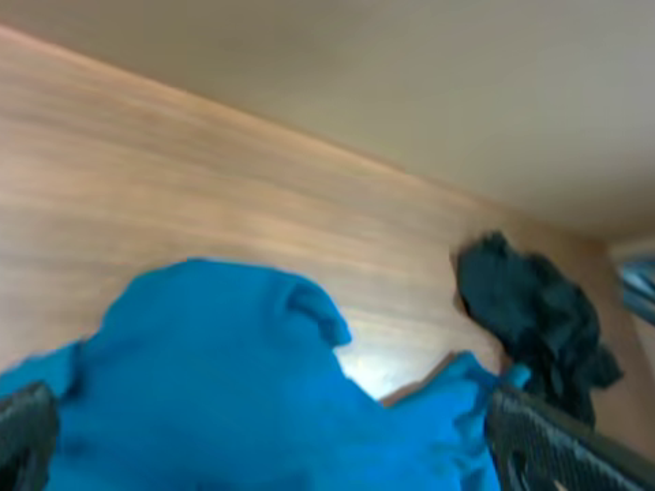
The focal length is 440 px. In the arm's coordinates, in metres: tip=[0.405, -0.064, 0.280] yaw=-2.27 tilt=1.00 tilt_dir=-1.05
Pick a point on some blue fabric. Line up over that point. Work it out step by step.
Blue fabric: pixel (212, 403)
Going straight down, the gripper lands at: (87, 440)
Offset right in the picture ~ 0.092 m
Offset up in the picture ~ 0.032 m
Picture right, in the arm's axes = (cos(yaw), sin(yaw)) = (cos(-2.27), sin(-2.27)) = (-0.644, -0.765)
Picture up, in the arm's axes = (-sin(yaw), cos(yaw)) = (0.765, -0.644)
Move = offset right * picture right + offset up * picture up = 0.092 * (-0.644, -0.765) + 0.032 * (0.765, -0.644) = (-0.035, -0.091) m
Goal = tip + move = (0.405, -0.064) + (-0.035, -0.091) = (0.370, -0.155) m
Distance to move = sqrt((-0.035)**2 + (-0.091)**2) = 0.097 m
Lined up to begin with (within 0.02 m)? 0.097 >= 0.02, so no
